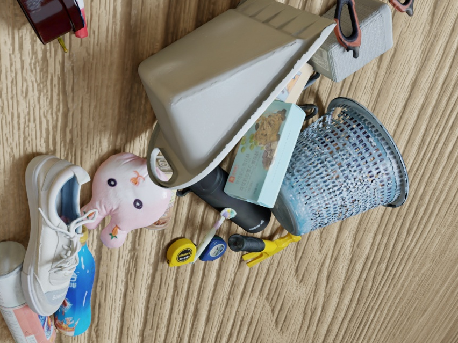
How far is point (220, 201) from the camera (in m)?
0.870
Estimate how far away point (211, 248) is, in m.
0.994
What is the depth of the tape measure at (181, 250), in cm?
95.5
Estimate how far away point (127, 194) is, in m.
0.736
